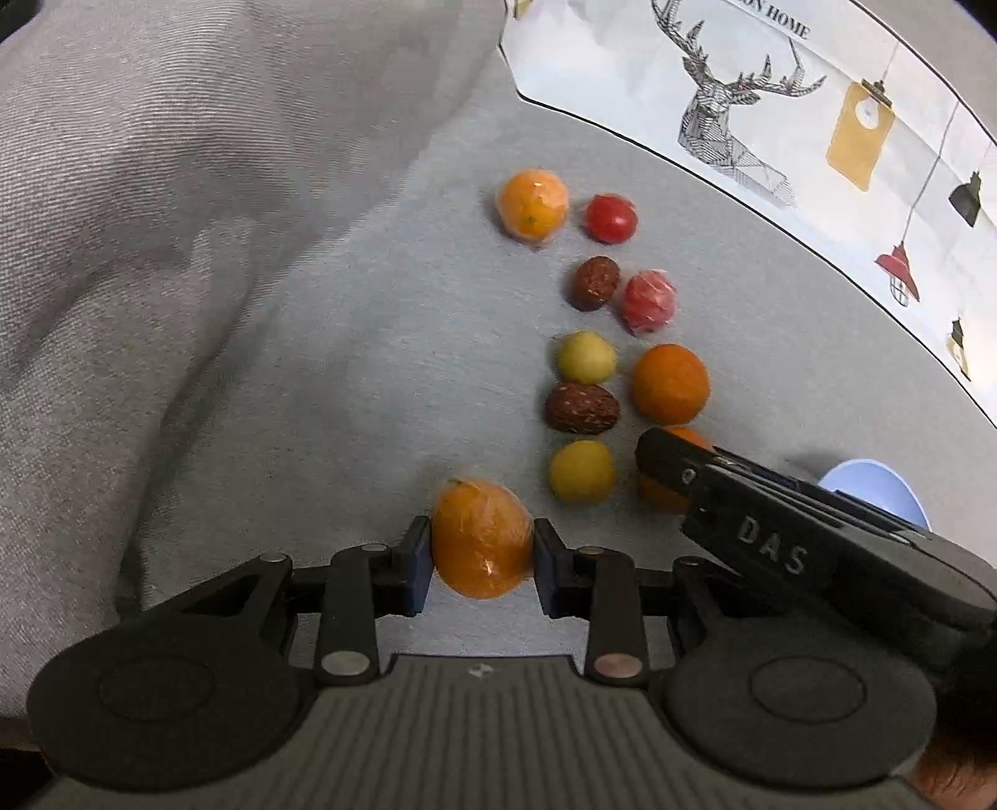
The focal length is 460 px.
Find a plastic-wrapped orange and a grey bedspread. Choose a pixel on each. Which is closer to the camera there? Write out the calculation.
Plastic-wrapped orange: at (481, 538), depth ≈ 13.0 cm
Grey bedspread: at (349, 349), depth ≈ 19.6 cm
Compare the depths: 13.0 < 19.6
Closer: plastic-wrapped orange
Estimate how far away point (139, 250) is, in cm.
10.2
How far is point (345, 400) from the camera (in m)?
0.188
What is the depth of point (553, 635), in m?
0.168
